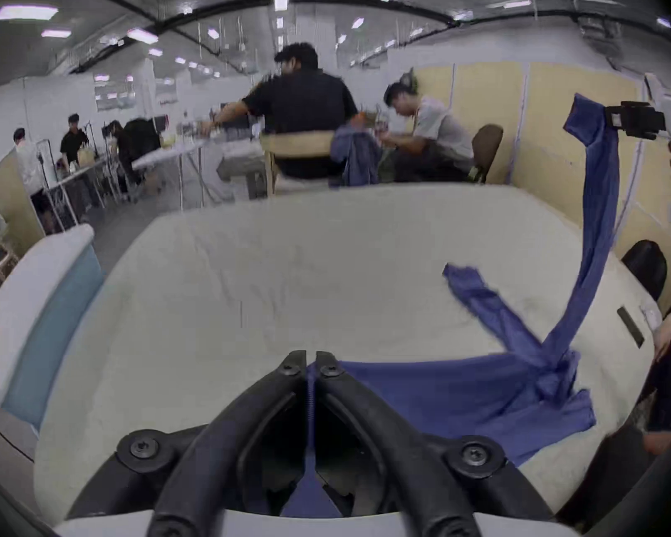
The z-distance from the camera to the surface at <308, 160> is 1033 millimeters.
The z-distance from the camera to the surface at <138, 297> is 470 millimeters.
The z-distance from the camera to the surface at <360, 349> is 410 millimeters.
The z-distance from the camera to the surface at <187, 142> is 1085 millimeters.
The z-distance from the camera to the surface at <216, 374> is 355 millimeters.
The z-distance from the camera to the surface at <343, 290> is 520 millimeters.
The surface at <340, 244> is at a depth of 655 millimeters.
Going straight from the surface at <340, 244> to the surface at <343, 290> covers 178 millimeters.
